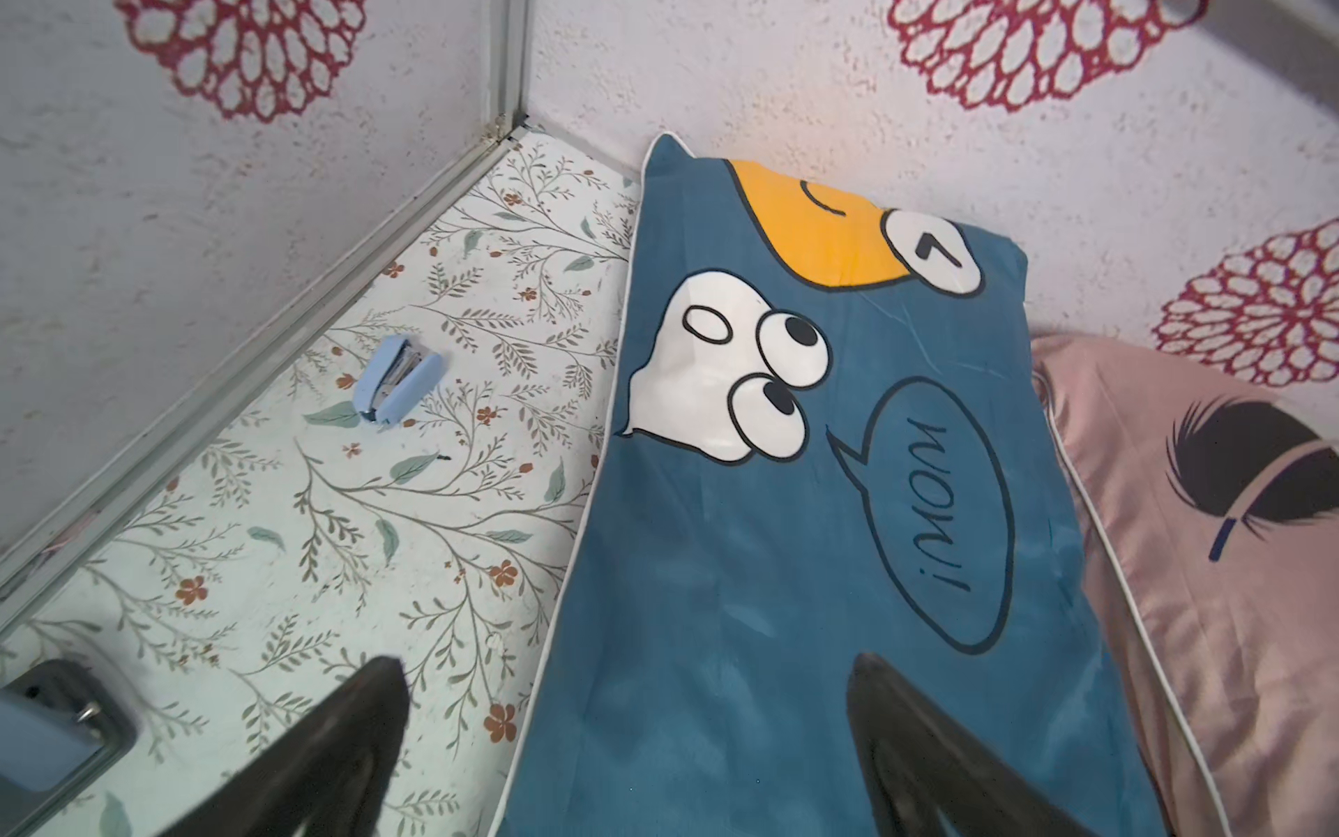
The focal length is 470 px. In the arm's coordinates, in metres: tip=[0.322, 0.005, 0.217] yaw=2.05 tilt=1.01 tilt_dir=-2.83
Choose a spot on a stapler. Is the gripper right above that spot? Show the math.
Stapler: pixel (395, 381)
Spot straight below the gripper: (571, 691)
Error right in the picture ≈ -0.125 m
Error up in the picture ≈ 0.171 m
Picture right, in the arm's axes = (cos(yaw), sin(yaw)) = (cos(2.05), sin(2.05)) = (-0.461, 0.887)
Picture up, in the arm's axes = (-sin(yaw), cos(yaw)) = (-0.887, -0.461)
Move = error right × picture right + error up × picture up = -0.125 × (-0.461, 0.887) + 0.171 × (-0.887, -0.461) = (-0.094, -0.190) m
Target = tip + move = (0.322, 0.005) + (-0.094, -0.190) = (0.228, -0.185) m
Length of the move = √((-0.094)² + (-0.190)²) = 0.212 m
Lined up (within 0.02 m)? 0.212 ≥ 0.02, so no
